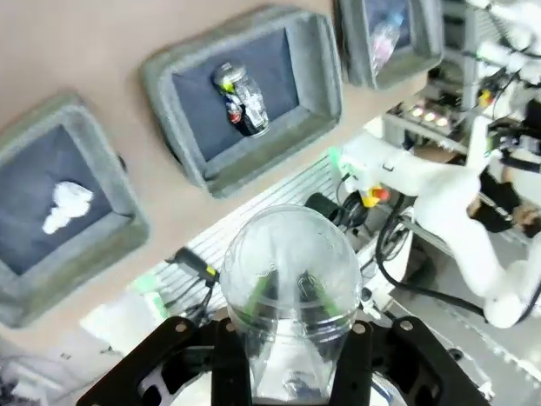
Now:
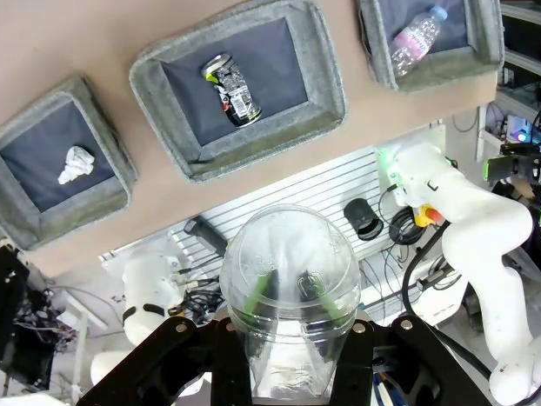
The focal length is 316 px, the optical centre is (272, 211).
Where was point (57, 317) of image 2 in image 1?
[12, 392]
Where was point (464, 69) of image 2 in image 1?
[413, 65]
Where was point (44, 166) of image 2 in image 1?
[20, 214]
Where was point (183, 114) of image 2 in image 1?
[190, 129]
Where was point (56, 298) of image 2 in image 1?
[5, 372]
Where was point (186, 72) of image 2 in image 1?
[195, 83]
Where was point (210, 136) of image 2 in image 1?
[215, 150]
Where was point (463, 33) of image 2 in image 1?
[406, 34]
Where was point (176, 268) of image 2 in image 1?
[159, 303]
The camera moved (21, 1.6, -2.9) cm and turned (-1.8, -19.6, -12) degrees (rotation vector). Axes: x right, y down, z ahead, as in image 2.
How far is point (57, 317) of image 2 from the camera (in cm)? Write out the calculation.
In image 1: (12, 392)
Lens distortion: too large to triangulate
Depth ≈ 185.3 cm
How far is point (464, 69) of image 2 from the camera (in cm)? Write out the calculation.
In image 1: (413, 65)
Lens distortion: too large to triangulate
Depth ≈ 49.3 cm
